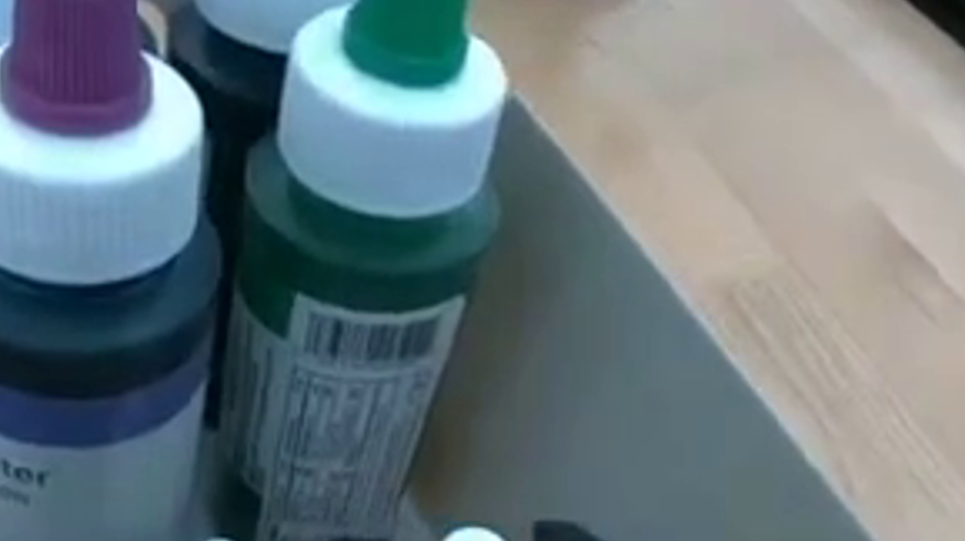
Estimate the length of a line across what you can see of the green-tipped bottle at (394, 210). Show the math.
Physical size ≈ 3.2 cm
Edge pixels: (249, 192), (497, 224)
Apparent size = √((497 − 249)² + (224 − 192)²) = 250 px
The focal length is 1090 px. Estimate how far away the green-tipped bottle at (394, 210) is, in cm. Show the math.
Distance = focal length × physical size / apparent size = 1090 × 3.2 / 250 = 14.0 cm
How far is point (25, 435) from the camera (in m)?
0.131
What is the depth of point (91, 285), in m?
0.119
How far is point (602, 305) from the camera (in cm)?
15.6
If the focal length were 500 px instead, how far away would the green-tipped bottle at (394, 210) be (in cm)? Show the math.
Distance = focal length × physical size / apparent size = 500 × 3.2 / 250 = 6.4 cm
